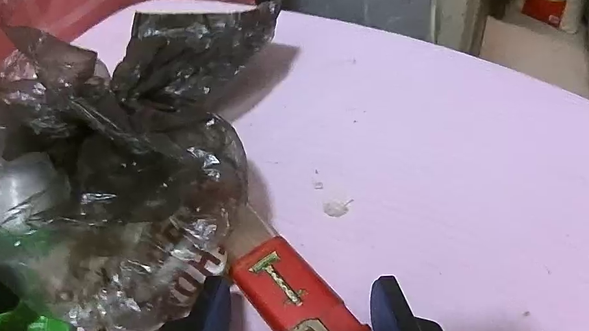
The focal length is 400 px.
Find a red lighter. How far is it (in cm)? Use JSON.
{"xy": [293, 299], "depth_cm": 11.9}
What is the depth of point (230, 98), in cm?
19.7
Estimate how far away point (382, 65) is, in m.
0.202
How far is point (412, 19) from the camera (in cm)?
49.1
